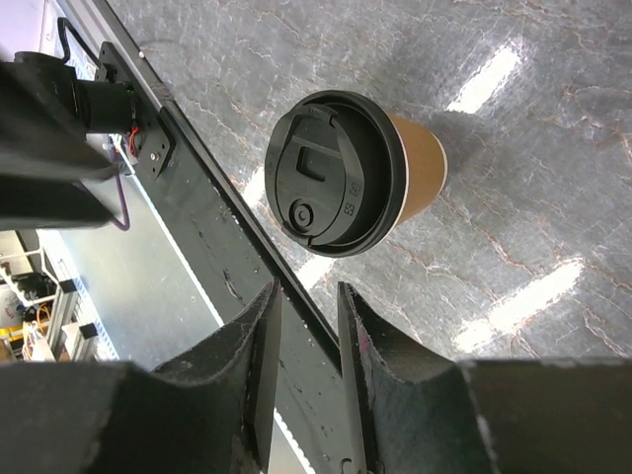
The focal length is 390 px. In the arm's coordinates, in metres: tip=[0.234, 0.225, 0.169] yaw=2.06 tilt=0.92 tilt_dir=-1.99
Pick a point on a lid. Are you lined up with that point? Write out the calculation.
Lid: at (334, 155)
Where the gripper would land if it went straight down: (452, 233)
Error right in the picture ≈ -0.021 m
Error up in the picture ≈ 0.052 m
Picture right, in the arm's axes = (cos(yaw), sin(yaw)) = (cos(2.06), sin(2.06)) = (-0.470, 0.883)
Picture up, in the arm's axes = (-sin(yaw), cos(yaw)) = (-0.883, -0.470)
Move = error right × picture right + error up × picture up = -0.021 × (-0.470, 0.883) + 0.052 × (-0.883, -0.470) = (-0.036, -0.043) m
Target = tip + move = (0.234, 0.225) + (-0.036, -0.043) = (0.198, 0.182) m
Distance to move = √((-0.036)² + (-0.043)²) = 0.056 m
Lined up (within 0.02 m)? 0.056 ≥ 0.02, so no
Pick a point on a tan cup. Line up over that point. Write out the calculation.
Tan cup: at (427, 160)
Where the gripper would land if it went straight down: (452, 233)
Error right in the picture ≈ -0.001 m
Error up in the picture ≈ 0.049 m
Picture right, in the arm's axes = (cos(yaw), sin(yaw)) = (cos(2.06), sin(2.06)) = (-0.470, 0.883)
Picture up, in the arm's axes = (-sin(yaw), cos(yaw)) = (-0.883, -0.470)
Move = error right × picture right + error up × picture up = -0.001 × (-0.470, 0.883) + 0.049 × (-0.883, -0.470) = (-0.043, -0.024) m
Target = tip + move = (0.234, 0.225) + (-0.043, -0.024) = (0.191, 0.201) m
Distance to move = √((-0.043)² + (-0.024)²) = 0.049 m
Lined up before the move (within 0.02 m)? 0.049 ≥ 0.02, so no
